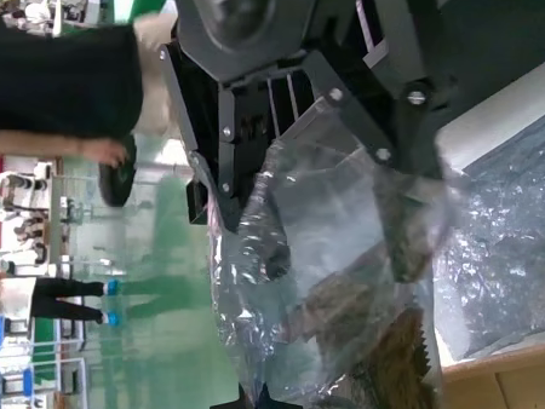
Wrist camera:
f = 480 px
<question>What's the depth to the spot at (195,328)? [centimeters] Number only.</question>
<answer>318.1</answer>
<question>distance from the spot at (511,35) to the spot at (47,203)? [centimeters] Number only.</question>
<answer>473.4</answer>
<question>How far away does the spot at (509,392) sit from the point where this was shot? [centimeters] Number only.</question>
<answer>42.2</answer>
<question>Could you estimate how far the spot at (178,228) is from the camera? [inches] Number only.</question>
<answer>139.4</answer>
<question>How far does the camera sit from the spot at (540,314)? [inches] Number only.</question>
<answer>15.2</answer>
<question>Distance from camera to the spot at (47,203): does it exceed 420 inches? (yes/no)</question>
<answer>no</answer>
